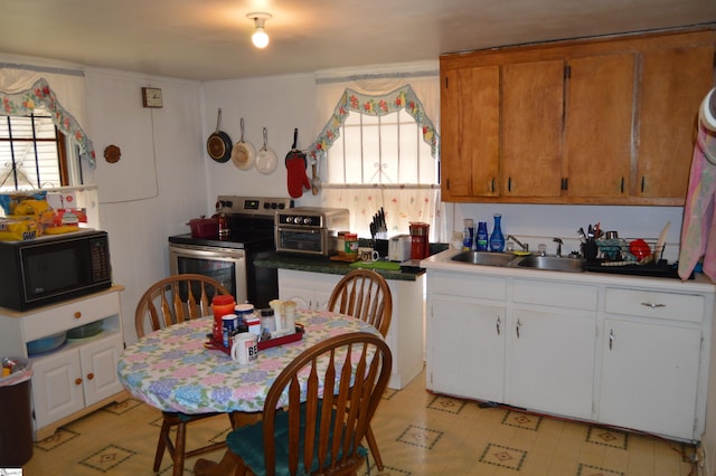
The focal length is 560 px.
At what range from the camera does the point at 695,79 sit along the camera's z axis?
2.91 m

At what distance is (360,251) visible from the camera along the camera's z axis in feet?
12.8

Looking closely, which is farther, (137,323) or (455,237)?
(455,237)

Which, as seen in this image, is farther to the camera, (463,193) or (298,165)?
(298,165)

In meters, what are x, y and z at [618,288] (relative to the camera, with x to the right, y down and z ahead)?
(1.36, 0.27, 2.94)

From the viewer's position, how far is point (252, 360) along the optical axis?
216 cm

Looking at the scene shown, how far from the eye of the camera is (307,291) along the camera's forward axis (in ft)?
12.8

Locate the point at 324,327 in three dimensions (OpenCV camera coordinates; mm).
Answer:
(-151, 413, 2582)

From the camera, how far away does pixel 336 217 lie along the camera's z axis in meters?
4.09

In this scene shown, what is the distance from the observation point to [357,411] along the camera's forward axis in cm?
196

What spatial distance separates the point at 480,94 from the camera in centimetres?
344

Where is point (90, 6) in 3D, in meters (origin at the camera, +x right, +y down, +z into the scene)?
(-1.14, -0.98, 2.38)

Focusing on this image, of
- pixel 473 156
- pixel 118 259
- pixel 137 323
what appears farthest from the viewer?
pixel 118 259

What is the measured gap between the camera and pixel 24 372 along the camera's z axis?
2883mm

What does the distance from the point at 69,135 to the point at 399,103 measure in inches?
89.3

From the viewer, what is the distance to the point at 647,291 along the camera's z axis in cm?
288

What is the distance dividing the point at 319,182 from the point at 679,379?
275 centimetres

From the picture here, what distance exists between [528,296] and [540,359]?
1.19 feet

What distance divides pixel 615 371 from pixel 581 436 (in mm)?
400

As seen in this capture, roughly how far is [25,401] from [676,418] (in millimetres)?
3349

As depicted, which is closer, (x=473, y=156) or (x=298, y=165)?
(x=473, y=156)

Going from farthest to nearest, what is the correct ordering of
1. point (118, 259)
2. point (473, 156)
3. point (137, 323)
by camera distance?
point (118, 259) > point (473, 156) > point (137, 323)

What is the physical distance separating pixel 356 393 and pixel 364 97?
104 inches
